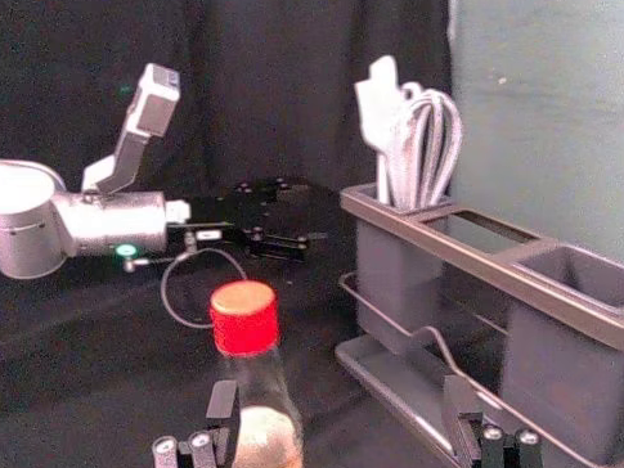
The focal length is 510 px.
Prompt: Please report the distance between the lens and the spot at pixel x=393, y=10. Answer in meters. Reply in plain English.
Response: In this image, the depth of the spot at pixel x=393, y=10 is roughly 0.913 meters.

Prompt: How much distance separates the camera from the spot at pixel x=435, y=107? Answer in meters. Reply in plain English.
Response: The distance from the camera to the spot at pixel x=435, y=107 is 0.330 meters.

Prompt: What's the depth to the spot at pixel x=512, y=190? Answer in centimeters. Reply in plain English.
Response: In this image, the depth of the spot at pixel x=512, y=190 is roughly 93.0 centimeters.

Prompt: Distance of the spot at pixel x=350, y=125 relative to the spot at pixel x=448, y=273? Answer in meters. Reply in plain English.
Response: The spot at pixel x=350, y=125 lies at a distance from the spot at pixel x=448, y=273 of about 0.459 meters.

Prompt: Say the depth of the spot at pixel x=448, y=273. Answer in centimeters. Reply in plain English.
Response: The distance from the camera to the spot at pixel x=448, y=273 is 62.2 centimeters.

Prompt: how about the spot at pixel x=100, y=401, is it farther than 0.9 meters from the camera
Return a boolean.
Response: false

